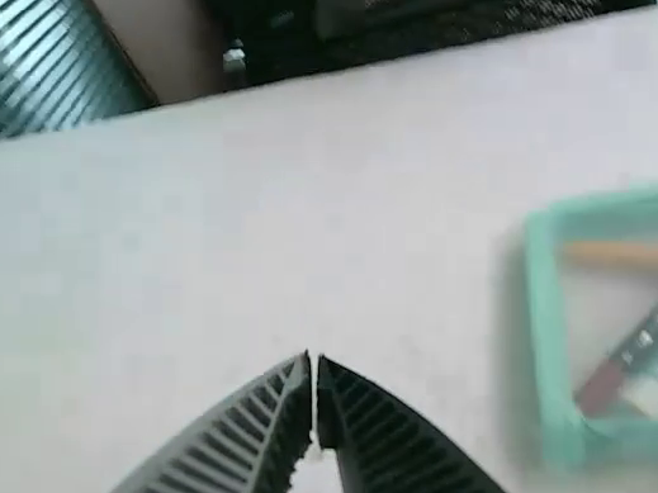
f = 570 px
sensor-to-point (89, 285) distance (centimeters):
29.2
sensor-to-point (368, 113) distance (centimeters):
34.4
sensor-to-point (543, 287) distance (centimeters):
22.1
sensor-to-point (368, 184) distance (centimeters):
29.7
